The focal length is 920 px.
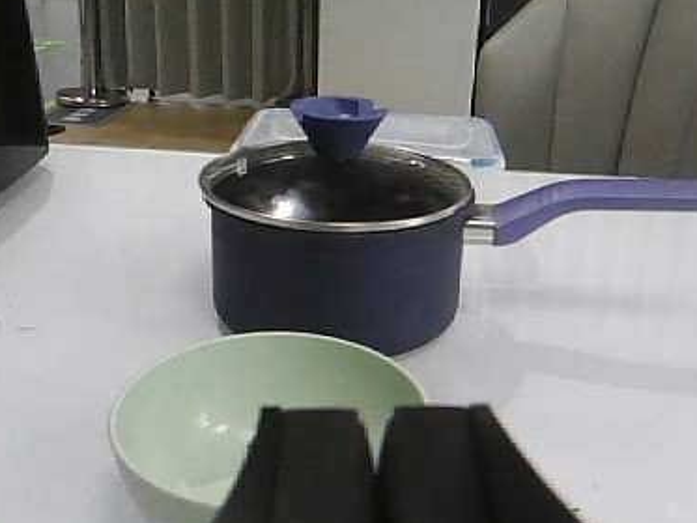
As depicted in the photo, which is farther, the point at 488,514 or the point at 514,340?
the point at 514,340

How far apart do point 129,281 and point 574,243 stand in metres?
0.35

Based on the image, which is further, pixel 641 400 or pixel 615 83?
pixel 615 83

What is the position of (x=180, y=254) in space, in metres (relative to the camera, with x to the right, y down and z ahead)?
(-0.125, -0.005, 0.687)

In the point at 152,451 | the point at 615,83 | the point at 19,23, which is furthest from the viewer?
the point at 615,83

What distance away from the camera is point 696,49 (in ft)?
4.88

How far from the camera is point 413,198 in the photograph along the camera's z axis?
56.2cm

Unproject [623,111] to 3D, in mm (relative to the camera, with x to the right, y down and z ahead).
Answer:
(480, -263, 1599)

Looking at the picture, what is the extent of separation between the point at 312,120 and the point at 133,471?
269 millimetres

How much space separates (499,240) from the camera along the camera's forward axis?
584mm

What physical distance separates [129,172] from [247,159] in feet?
0.94

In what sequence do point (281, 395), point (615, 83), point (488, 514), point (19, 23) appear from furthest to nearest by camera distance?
point (615, 83), point (19, 23), point (281, 395), point (488, 514)

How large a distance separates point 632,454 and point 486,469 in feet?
1.32

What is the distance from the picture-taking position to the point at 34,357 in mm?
542

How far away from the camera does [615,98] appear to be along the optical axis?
159.4 cm

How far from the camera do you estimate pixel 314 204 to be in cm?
54.7

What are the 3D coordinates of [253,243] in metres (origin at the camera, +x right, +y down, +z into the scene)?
(-0.055, -0.010, 0.531)

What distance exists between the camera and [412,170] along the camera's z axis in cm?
59.9

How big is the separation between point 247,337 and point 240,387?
0.03 metres

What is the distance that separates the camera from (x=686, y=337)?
1.963 feet

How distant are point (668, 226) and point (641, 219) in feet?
0.08

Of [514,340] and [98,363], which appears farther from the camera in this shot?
[514,340]

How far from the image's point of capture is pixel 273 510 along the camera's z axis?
0.304 feet
